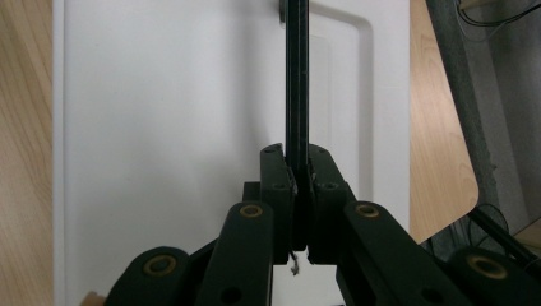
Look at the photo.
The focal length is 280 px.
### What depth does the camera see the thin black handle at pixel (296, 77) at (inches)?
3.8 in

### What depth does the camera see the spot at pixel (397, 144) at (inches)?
12.2 in

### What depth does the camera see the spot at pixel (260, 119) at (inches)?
9.6 in

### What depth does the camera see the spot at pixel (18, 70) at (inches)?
7.8 in

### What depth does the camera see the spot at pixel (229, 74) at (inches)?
9.3 in

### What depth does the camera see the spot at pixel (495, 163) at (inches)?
50.7 in

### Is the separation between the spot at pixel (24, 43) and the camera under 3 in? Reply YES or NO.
NO

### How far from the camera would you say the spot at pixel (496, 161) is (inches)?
50.8 in

